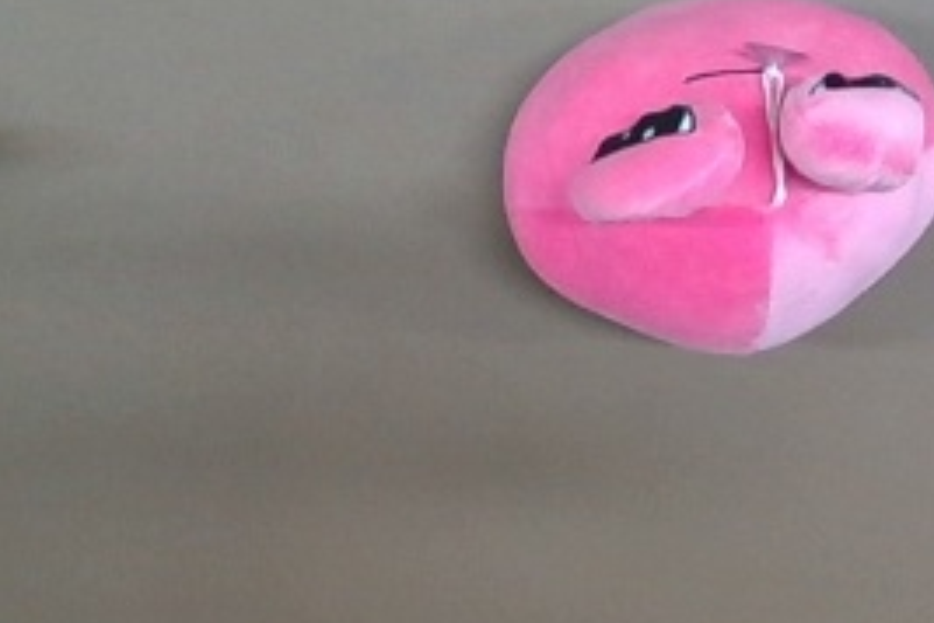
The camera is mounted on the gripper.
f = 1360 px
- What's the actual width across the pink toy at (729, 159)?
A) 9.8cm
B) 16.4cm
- B
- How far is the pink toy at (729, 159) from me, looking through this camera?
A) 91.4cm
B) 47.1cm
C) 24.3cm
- B
